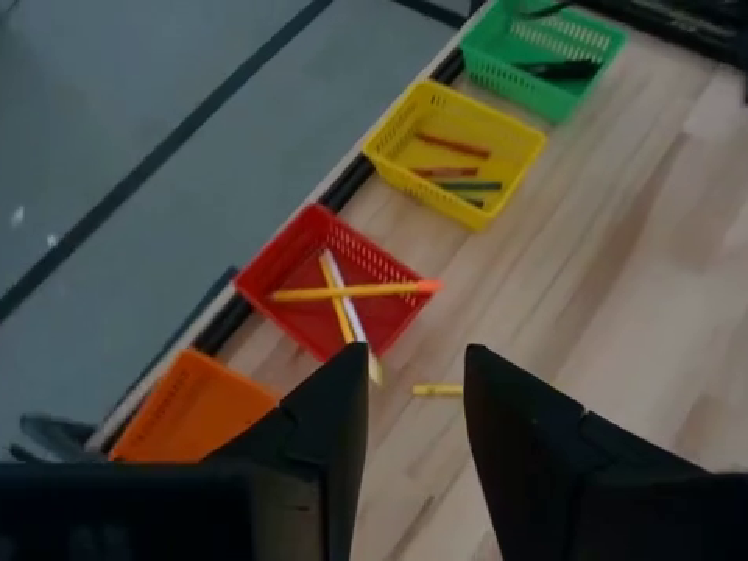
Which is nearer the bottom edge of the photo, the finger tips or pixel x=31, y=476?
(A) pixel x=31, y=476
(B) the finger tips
(A) pixel x=31, y=476
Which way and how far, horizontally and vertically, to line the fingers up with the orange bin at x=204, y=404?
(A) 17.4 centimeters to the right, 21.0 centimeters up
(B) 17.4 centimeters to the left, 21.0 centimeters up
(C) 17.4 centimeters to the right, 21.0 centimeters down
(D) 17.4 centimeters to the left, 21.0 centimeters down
(D) 17.4 centimeters to the left, 21.0 centimeters down
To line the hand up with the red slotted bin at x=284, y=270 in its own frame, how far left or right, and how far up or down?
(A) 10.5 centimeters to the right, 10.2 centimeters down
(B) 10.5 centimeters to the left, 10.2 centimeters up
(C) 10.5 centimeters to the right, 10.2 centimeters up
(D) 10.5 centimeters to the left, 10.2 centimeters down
(D) 10.5 centimeters to the left, 10.2 centimeters down
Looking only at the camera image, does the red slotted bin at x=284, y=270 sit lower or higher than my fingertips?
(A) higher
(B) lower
(A) higher
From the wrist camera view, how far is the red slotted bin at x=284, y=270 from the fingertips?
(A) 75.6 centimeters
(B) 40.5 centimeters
(B) 40.5 centimeters
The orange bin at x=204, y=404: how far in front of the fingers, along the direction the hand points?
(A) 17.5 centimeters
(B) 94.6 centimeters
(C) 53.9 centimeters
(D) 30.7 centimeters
(D) 30.7 centimeters
